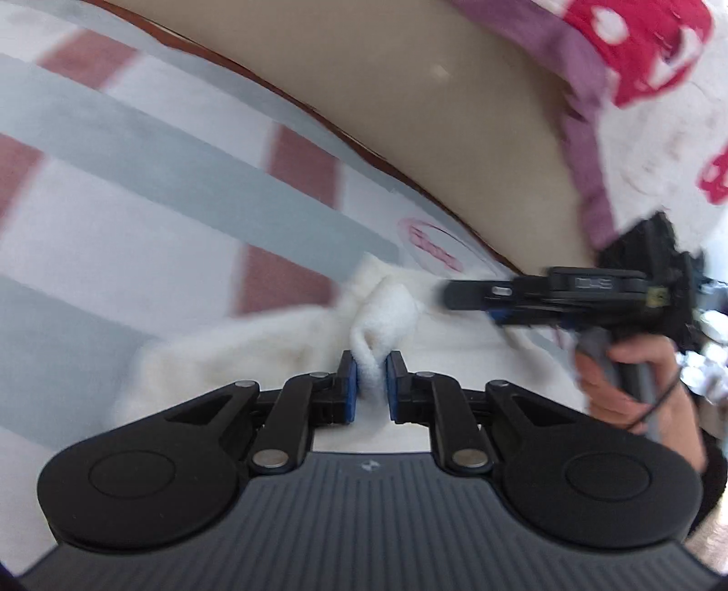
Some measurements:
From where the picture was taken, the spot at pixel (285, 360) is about 16.6 cm away.
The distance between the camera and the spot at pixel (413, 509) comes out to 4.9 cm.
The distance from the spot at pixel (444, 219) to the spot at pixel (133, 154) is 35.0 cm.
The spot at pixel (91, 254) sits 12.6 cm from the camera.
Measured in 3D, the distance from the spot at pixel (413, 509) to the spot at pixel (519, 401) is 5.1 cm.
